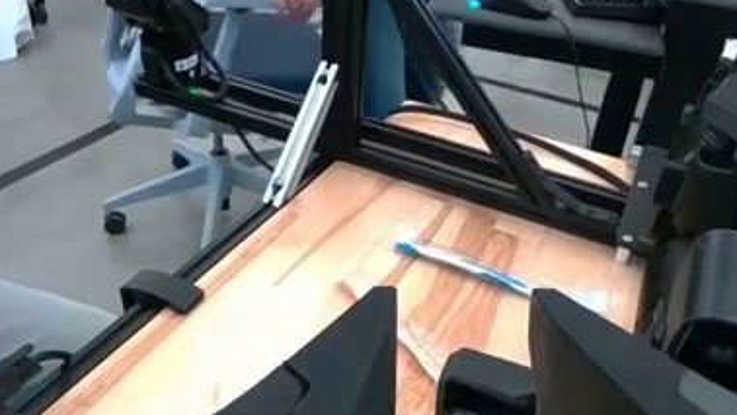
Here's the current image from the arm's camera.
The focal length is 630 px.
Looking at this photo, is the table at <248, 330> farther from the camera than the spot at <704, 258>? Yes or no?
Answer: Yes
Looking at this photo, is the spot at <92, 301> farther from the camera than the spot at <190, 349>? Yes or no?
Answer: Yes
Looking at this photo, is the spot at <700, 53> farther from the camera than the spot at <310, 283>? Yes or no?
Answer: Yes
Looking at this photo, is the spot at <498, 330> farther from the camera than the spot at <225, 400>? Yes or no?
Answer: Yes
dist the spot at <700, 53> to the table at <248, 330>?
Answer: 740 mm
